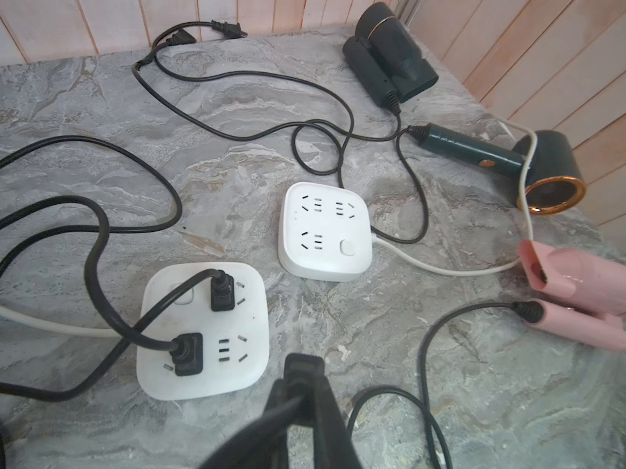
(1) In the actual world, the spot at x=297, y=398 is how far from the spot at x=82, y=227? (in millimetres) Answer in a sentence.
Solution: distance from the spot at x=297, y=398 to the spot at x=82, y=227 is roughly 253 millimeters
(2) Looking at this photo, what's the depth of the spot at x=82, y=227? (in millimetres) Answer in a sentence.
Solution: Along the camera's viewing axis, the spot at x=82, y=227 is 226 millimeters out.
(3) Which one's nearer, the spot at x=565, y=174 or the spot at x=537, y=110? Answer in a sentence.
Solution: Looking at the spot at x=565, y=174 and the spot at x=537, y=110, what sits nearer the lens is the spot at x=565, y=174.
